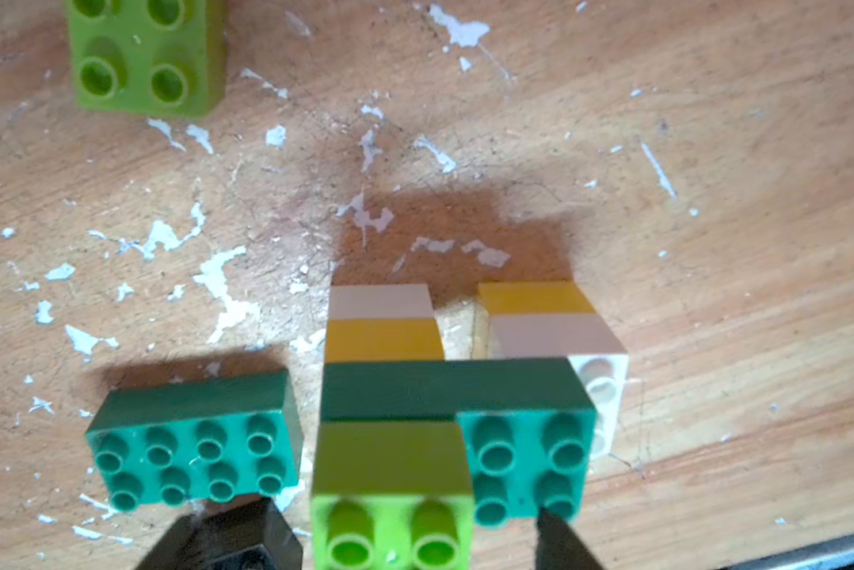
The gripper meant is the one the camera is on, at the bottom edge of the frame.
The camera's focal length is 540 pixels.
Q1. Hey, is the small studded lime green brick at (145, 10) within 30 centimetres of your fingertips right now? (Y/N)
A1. Y

